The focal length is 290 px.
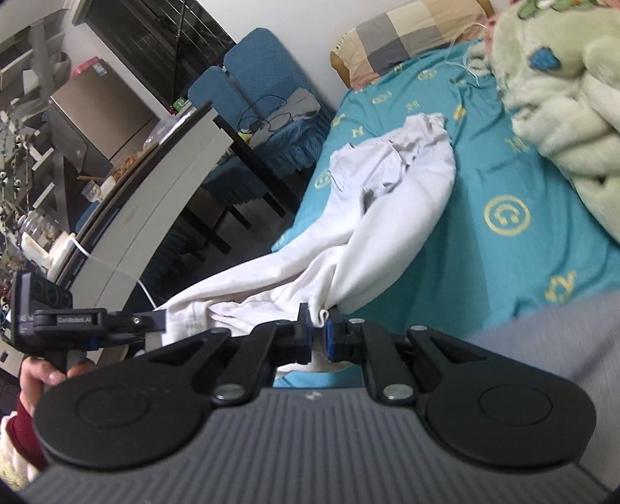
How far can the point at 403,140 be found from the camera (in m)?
0.564

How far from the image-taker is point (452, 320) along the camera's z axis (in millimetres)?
319

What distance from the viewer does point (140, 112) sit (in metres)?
1.793

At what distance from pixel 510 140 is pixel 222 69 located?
1619 mm

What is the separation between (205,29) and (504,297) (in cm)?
201.9

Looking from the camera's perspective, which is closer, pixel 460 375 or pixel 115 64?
pixel 460 375

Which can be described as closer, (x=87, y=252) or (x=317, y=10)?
(x=87, y=252)

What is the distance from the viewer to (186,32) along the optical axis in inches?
55.21

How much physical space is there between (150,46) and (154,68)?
19.0 cm

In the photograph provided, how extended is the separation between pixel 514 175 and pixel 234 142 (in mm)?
973

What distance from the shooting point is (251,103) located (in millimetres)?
1563

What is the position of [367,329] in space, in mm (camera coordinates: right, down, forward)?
(17, 29, 90)

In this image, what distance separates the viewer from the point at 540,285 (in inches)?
10.48

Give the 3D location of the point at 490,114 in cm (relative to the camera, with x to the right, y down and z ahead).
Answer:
(40.0, -28.5, 52.4)

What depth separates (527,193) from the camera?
0.362 meters

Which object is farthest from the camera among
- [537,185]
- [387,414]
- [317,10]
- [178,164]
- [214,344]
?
[317,10]

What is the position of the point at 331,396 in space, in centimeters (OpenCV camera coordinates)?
(0.3, 3.4, 5.6)

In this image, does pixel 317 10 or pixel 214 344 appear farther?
pixel 317 10

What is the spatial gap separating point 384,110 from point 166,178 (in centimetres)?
71.2

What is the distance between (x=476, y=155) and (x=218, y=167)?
4.873ft

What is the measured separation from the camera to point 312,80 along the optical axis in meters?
1.461

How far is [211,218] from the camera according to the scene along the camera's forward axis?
203.3 centimetres

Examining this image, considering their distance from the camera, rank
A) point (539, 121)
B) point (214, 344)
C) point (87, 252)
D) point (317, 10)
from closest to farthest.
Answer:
point (214, 344)
point (539, 121)
point (87, 252)
point (317, 10)
